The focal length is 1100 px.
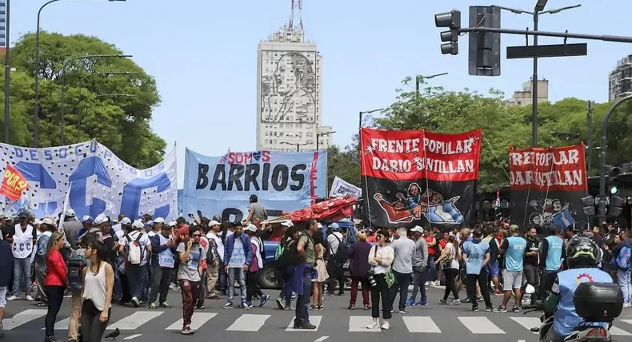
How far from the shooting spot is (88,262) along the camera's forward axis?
1332cm

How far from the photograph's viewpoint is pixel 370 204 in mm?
22875

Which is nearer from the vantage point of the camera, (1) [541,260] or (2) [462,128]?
(1) [541,260]

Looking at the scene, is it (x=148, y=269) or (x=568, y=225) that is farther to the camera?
(x=568, y=225)

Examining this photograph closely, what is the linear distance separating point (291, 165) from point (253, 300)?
770 centimetres

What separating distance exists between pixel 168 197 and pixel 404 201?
8.96 meters

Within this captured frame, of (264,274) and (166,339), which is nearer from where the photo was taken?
(166,339)

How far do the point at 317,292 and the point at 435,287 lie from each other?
914 cm

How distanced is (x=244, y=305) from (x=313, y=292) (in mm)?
2349

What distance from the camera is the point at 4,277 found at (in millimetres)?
14406

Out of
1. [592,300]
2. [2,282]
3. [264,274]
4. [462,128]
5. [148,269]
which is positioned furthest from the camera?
[462,128]

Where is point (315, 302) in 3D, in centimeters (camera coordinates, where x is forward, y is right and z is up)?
(2147, -2, -258)

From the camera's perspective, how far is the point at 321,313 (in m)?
20.4

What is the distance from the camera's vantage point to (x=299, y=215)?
27.6 m

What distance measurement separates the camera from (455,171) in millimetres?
23531

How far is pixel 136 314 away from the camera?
19.5 meters

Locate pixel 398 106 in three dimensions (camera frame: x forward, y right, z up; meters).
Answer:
(58.28, 4.38, 3.46)

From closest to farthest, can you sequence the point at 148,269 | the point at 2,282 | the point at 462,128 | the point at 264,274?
the point at 2,282
the point at 148,269
the point at 264,274
the point at 462,128

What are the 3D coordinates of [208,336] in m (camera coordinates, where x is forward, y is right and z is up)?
(16.16, -1.58, -2.44)

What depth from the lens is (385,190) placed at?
23062 mm

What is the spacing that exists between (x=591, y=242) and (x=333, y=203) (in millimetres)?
19239

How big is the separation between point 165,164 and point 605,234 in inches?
467

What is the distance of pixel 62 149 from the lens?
91.2ft
